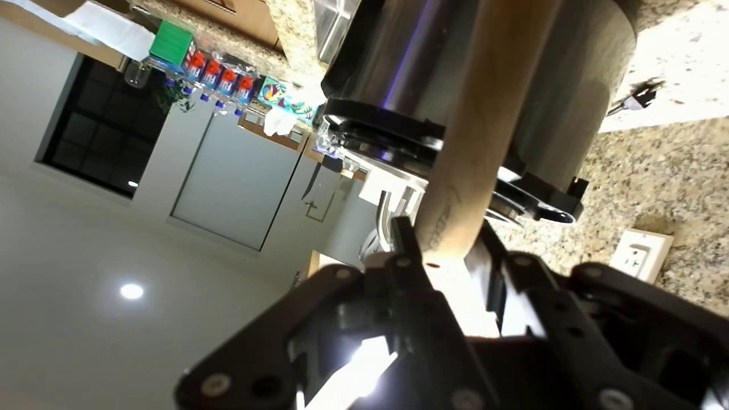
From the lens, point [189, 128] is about 5.0 m away.
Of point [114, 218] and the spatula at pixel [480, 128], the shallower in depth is the spatula at pixel [480, 128].
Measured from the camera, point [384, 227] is 0.9 m away.
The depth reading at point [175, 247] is 5.0 m.
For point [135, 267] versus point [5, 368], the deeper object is point [135, 267].
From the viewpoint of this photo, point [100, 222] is 4.8 m away.
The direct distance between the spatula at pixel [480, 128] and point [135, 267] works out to 5.4 m.
